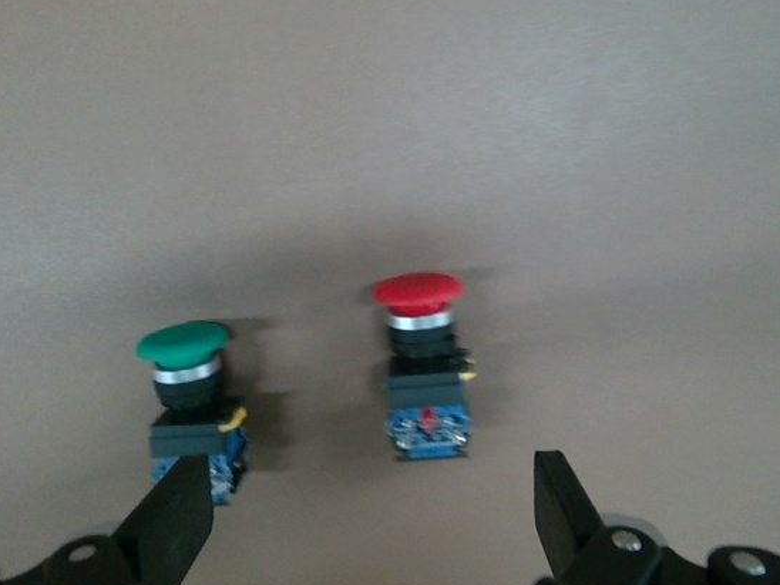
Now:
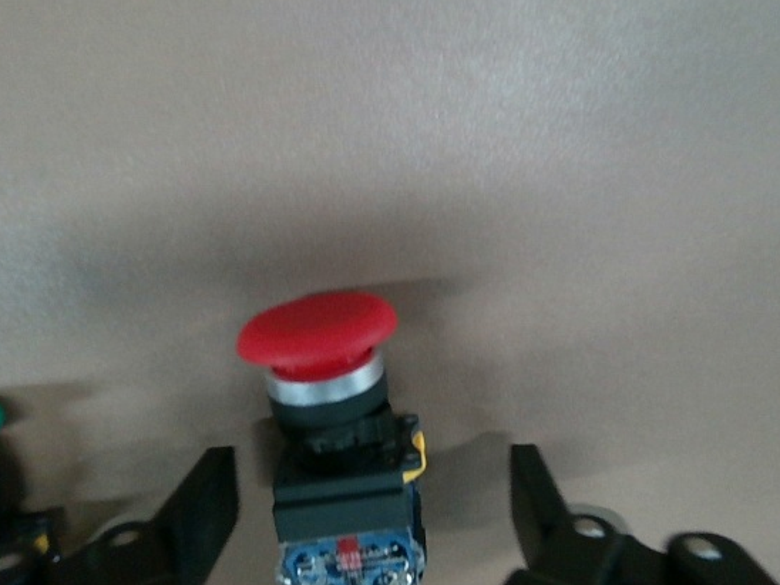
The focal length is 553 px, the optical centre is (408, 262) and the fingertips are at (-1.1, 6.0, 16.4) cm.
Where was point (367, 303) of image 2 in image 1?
[444, 278]
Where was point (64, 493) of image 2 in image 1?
[249, 387]
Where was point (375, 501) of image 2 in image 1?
[443, 389]
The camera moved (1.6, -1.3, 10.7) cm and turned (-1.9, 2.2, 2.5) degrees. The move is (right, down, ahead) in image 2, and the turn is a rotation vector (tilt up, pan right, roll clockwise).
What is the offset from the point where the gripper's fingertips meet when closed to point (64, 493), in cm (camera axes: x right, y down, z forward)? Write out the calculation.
Same point in image 1: (249, 387)
Lens distortion: small
Without the rotation = (249, 387) rotated by (1.9, -2.2, -2.5) degrees = (232, 376)
Shift in x = 232 - 64 = 168 px
Pixels from centre = 232 - 408 = -176 px
Depth = (focal length * move right - pixels from centre * move ahead) / shift = (553 * 1.6 - (-176) * 10.7) / 168 = (884.8 - (-1883.2)) / 168 = 2768 / 168 = 16.5 cm
Right of the camera: about -10.5 cm
Down from the camera: about 6.9 cm
From the fingertips = (right, down, depth) - fingertips = (-10.5, 6.9, 16.5) - (-1.1, 6.0, 16.4) = (-9.4, 0.9, 0.1) cm
Between the fingers? no
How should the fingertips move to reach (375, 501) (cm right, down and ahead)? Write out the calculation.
Same point in image 1: (443, 389)
Lens distortion: small
Without the rotation = (443, 389) rotated by (1.9, -2.2, -2.5) degrees = (427, 368)
Shift in y = 368 - 501 = -133 px
Pixels from centre = 368 - 262 = 106 px
Depth = (focal length * move down - pixels from centre * move ahead) / shift = (553 * (-1.3) - 106 * 10.7) / (-133) = (-718.9 - 1134.2) / (-133) = -1853.1 / (-133) = 13.9 cm
Right of the camera = (x - centre x) * depth / focal length = (375 - 408) * 13.9 / 553 = -0.8 cm
Down from the camera = (y - centre y) * depth / focal length = (501 - 262) * 13.9 / 553 = 6.0 cm
From the fingertips = (right, down, depth) - fingertips = (-0.8, 6.0, 13.9) - (-1.1, 6.0, 16.4) = (0.3, 0.0, -2.5) cm
Between the fingers? yes
